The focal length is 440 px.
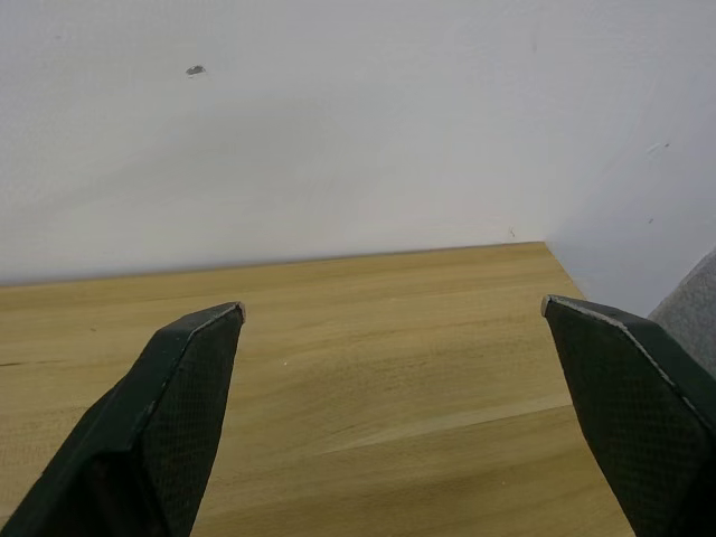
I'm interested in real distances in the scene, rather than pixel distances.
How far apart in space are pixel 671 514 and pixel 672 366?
2.1 cm

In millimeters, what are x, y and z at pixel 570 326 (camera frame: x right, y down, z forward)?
(44, 12, 90)

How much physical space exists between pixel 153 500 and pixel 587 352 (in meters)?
0.078

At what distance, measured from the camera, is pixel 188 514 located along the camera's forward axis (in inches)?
2.77

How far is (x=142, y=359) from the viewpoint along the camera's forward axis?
0.230ft

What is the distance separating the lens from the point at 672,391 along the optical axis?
0.061 meters

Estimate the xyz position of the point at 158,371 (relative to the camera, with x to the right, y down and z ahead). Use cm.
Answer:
(-3.1, 1.6, 6.6)

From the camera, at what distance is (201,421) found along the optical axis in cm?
7.5

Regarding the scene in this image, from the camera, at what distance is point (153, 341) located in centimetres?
7.5

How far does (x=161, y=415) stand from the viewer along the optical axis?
0.062 m

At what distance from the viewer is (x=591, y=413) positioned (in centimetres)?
8.3

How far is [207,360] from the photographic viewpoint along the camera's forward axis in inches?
3.11

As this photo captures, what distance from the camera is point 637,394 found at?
0.227ft

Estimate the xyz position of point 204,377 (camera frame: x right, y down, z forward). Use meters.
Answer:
(-0.027, 0.019, 0.077)

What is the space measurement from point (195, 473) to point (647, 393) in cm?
7.3
